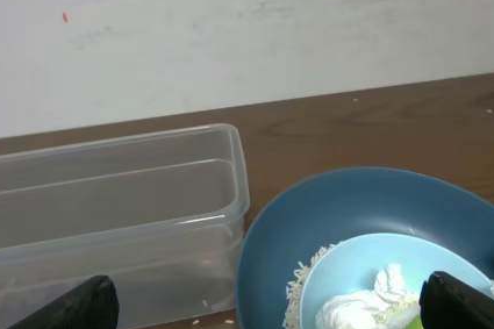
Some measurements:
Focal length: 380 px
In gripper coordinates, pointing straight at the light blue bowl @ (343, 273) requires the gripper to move down.
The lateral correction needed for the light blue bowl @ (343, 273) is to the right.
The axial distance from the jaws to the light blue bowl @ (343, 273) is 12 cm.
